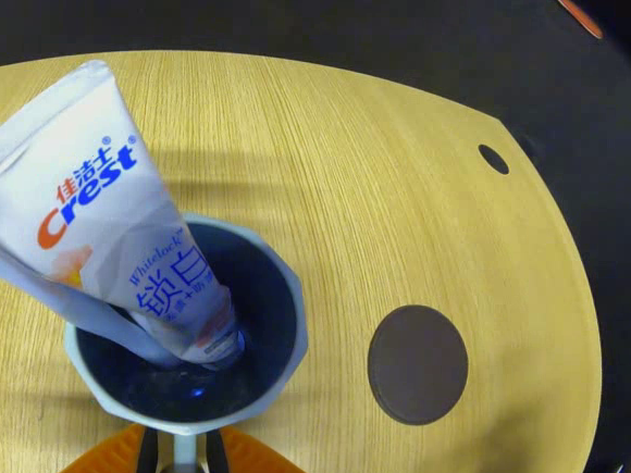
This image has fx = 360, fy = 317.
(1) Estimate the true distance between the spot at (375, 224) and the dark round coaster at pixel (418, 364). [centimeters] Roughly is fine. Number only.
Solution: 11
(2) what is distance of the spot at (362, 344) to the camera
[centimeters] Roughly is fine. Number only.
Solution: 20
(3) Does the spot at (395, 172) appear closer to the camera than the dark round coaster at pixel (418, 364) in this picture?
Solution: No
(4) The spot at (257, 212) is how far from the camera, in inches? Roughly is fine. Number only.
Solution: 9
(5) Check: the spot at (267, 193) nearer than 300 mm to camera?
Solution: Yes
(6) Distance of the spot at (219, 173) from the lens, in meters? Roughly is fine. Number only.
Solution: 0.23
